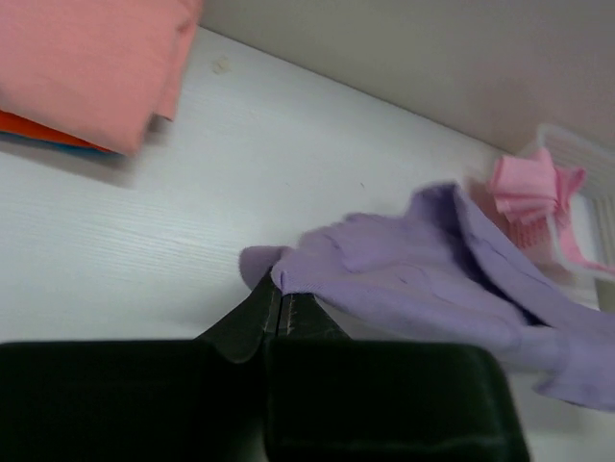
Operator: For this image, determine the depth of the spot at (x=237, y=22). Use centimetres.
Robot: 51.2 cm.
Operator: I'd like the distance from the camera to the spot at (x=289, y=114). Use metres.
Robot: 0.549 m.
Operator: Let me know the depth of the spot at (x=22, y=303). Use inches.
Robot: 14.2 in.
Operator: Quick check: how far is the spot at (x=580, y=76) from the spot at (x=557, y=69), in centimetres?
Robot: 4.1 cm.
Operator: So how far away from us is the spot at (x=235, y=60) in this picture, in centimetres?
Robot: 53.1 cm.
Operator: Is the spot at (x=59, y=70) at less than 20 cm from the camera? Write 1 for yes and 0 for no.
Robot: 0
